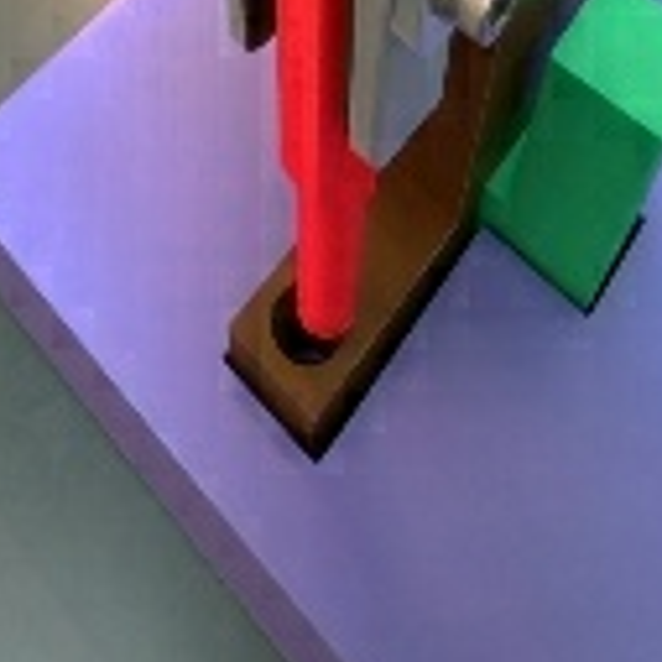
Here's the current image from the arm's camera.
Q1. depth of the point at (456, 331)
I need it in cm.
A1. 22.6 cm.

Q2. Distance of the point at (28, 112) from the lens in cm?
A2. 24.5 cm.

Q3. Tell me how far into the scene the point at (549, 529) sits, measured from the camera. I need it in cm.
A3. 20.7 cm.

Q4. Compute the norm of the vector from the point at (549, 529) to the point at (456, 331). I need it in cm.
A4. 4.5 cm.

